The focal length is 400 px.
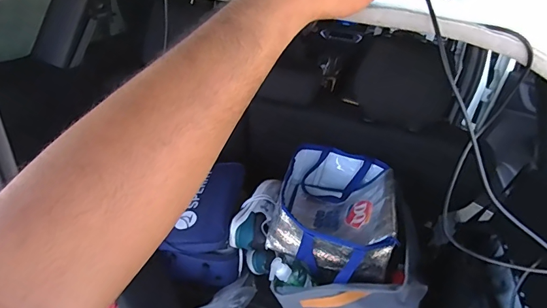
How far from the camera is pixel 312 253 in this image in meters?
0.920

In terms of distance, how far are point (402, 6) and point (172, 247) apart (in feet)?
2.734

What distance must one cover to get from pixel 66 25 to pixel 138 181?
1.214 meters

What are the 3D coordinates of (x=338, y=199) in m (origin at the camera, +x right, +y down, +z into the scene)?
(0.179, 0.128, 1.142)

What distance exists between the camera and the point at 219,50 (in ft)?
0.807

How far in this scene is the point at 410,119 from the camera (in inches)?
42.58

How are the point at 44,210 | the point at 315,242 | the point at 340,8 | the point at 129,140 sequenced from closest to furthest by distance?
the point at 44,210 → the point at 129,140 → the point at 340,8 → the point at 315,242

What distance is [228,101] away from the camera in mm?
248

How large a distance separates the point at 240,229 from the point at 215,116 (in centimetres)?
82.3

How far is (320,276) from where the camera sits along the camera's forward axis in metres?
0.982

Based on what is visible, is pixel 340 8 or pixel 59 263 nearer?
pixel 59 263

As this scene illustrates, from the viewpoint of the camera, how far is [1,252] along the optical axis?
0.185m

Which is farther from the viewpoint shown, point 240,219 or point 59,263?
point 240,219

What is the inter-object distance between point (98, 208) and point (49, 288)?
45 mm

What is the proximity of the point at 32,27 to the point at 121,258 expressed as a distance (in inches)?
48.63

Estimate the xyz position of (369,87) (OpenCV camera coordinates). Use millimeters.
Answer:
(252, -175, 1086)

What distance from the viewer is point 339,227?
101.3 centimetres

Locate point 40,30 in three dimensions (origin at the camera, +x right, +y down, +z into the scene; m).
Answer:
(-0.718, -0.382, 1.185)

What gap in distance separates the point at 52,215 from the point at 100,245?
1.13 inches

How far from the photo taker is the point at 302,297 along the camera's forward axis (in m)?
0.910

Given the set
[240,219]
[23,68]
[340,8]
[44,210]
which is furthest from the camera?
[23,68]

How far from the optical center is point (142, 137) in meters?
0.215

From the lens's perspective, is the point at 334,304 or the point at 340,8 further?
the point at 334,304
